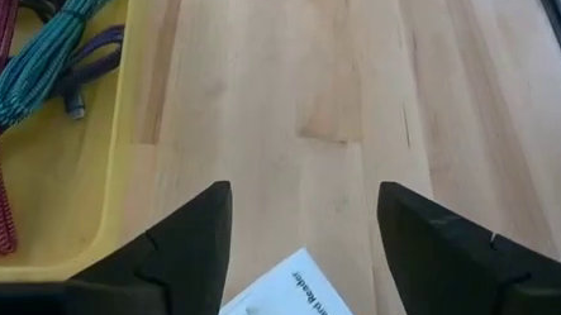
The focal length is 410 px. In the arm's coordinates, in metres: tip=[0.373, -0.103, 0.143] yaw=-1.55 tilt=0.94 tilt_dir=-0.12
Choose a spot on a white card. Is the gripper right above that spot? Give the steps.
White card: pixel (291, 308)
Spot straight below the gripper: (241, 301)
Offset right in the image: about 0.029 m
Offset up in the image: about -0.003 m
Image right, in the arm's axes = (cos(yaw), sin(yaw)) = (cos(-1.55), sin(-1.55)) = (0.021, -1.000)
Image up, in the arm's axes = (-sin(yaw), cos(yaw)) = (1.000, 0.021)
Move = offset right * image right + offset up * image up = 0.029 * (0.021, -1.000) + (-0.003) * (1.000, 0.021) = (-0.002, -0.029) m
Target = tip + move = (0.373, -0.103) + (-0.002, -0.029) = (0.371, -0.132) m
Length of the move = sqrt((-0.002)^2 + (-0.029)^2) = 0.029 m
Lined up (within 0.02 m)? 0.029 >= 0.02, so no
